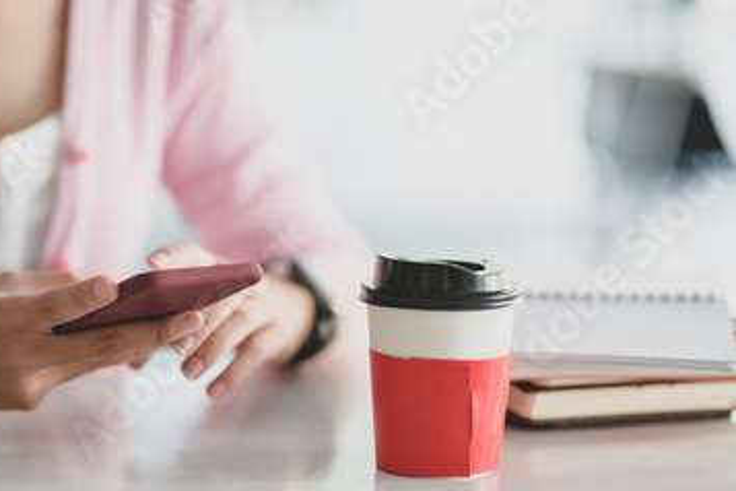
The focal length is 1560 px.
Q1. Determine the physical width of the takeaway coffee cup seen at [440, 364].
A1. 3.0 inches

Q2. Estimate, in the real 3D scene, the distance from the pink smartphone seen at [168, 293] to the black plastic lid seen at [440, 285].
A2. 5.9 inches

Q3. longest dimension the takeaway coffee cup seen at [440, 364]
A3. 4.7 inches

Q4. Determine the length of the black plastic lid seen at [440, 285].
A4. 3.4 inches

